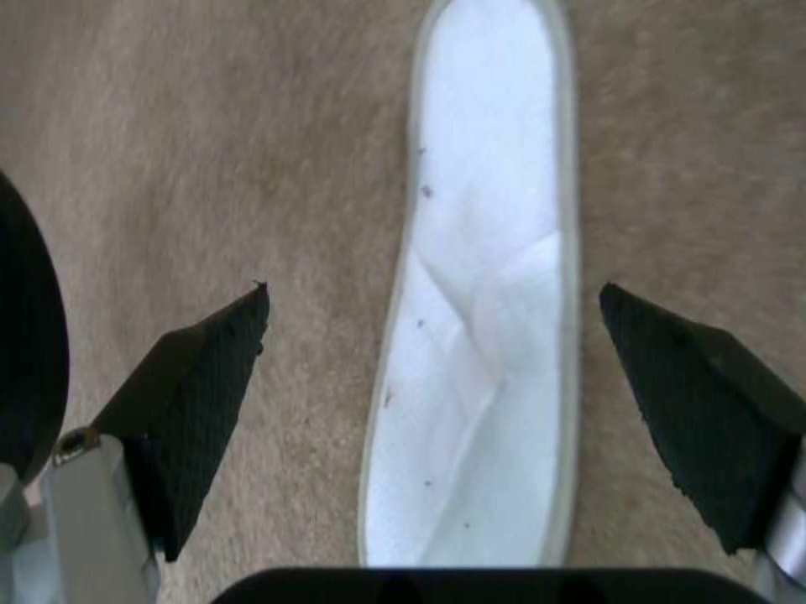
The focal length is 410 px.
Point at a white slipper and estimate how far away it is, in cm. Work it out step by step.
Location: (496, 124)
Edges: (396, 280), (578, 287)
Span in pixels = sqrt((578 - 396)**2 + (287 - 280)**2) = 182 px
True span ~ 8.9 cm
Depth = focal length * true span / span in pixels = 410 * 8.9 / 182 = 20.0 cm
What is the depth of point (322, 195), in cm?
25.7
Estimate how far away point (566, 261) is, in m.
0.176
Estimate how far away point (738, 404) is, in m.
0.074
